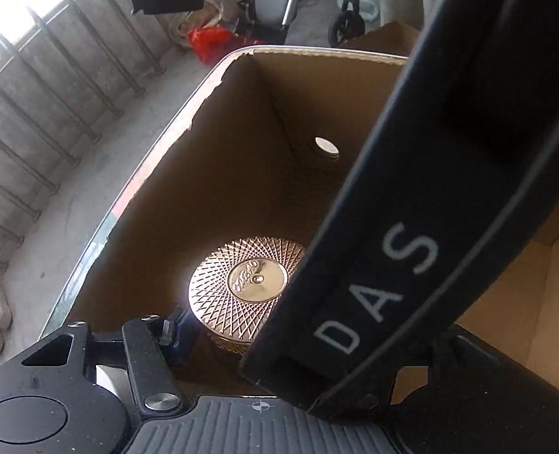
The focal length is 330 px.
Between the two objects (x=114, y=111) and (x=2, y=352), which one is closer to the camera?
(x=2, y=352)

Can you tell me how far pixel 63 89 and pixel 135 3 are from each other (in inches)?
27.03

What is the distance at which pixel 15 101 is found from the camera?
3.294 ft

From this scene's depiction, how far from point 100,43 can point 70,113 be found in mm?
354

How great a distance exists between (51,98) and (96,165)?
15.39 inches

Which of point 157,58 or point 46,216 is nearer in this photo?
point 46,216

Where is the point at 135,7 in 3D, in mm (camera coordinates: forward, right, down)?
(770, -422, -652)

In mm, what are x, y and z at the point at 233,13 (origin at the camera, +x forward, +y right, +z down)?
(1175, -182, -886)

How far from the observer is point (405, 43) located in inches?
35.59

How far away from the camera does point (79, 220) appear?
3.701 feet

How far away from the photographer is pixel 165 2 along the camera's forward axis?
0.782m

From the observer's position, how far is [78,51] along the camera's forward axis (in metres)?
1.137

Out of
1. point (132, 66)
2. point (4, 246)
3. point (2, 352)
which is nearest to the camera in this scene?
point (2, 352)

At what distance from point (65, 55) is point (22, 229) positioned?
0.819 metres

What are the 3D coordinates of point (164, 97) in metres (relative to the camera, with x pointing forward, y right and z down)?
(1.362, -0.511, -0.582)

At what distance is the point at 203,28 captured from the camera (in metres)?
1.199

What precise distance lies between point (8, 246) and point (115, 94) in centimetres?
88.8

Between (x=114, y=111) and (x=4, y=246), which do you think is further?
(x=114, y=111)

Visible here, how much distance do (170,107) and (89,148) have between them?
0.468 meters

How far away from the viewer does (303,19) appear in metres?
1.267

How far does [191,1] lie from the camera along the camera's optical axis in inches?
31.77

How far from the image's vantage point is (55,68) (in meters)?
1.093

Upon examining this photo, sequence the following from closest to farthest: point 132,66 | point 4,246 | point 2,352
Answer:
point 2,352 → point 4,246 → point 132,66
